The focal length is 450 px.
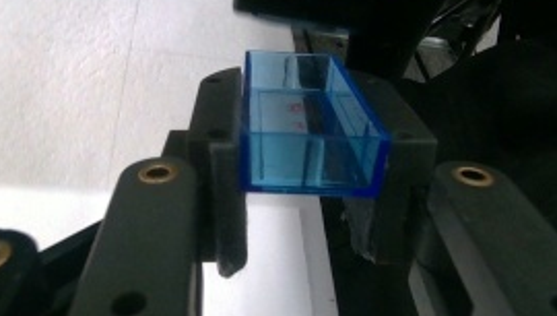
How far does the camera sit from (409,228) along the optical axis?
8.9 cm

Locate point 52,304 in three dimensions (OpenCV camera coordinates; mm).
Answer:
(-32, 21, 63)

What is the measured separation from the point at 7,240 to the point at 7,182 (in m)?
0.167

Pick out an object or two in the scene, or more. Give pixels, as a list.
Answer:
- clear blue open-topped cap (308,135)

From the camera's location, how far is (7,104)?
0.226 meters

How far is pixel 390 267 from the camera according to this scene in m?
0.239

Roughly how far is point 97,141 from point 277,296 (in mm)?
119

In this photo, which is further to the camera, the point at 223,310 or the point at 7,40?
the point at 7,40

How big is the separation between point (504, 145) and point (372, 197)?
0.867ft

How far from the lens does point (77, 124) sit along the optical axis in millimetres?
230

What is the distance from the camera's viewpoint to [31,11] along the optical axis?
27.0 cm

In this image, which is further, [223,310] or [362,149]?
[223,310]

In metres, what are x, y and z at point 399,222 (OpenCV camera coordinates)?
(0.024, 0.013, 0.091)

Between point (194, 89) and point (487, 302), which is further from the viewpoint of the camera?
point (194, 89)

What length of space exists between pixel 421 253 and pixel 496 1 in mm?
878

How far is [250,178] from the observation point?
0.086 meters

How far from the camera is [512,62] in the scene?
33.8 centimetres

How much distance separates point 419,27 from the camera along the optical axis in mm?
408
